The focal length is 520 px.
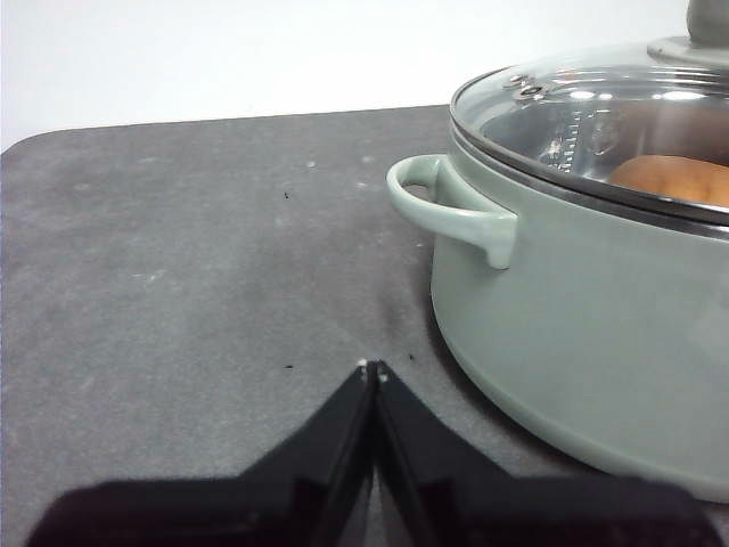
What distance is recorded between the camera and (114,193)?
1.732ft

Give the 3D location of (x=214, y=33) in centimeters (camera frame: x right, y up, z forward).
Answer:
(-20.8, 31.7, 68.5)

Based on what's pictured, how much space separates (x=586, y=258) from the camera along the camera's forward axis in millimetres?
184

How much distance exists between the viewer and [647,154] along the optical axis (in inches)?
12.94

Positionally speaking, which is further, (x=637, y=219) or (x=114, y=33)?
(x=114, y=33)

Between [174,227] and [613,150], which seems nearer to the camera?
[613,150]

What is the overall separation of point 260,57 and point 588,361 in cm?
65.3

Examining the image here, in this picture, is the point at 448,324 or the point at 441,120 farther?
the point at 441,120

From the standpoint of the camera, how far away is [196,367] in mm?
310

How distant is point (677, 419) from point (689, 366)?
2.5cm

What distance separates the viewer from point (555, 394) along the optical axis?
21.8 cm

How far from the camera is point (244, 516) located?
53 millimetres

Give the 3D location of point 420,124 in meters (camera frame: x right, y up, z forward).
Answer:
(0.064, 0.199, 0.690)

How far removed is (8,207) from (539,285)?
1.708 feet

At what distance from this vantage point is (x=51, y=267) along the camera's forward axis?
411 mm

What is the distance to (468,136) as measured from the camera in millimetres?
229

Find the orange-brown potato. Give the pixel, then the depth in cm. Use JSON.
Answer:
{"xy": [674, 178], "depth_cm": 27.2}

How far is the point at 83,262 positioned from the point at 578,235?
38.2 centimetres

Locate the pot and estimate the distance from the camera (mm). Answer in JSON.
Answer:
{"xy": [581, 309], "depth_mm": 193}

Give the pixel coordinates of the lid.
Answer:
(615, 114)
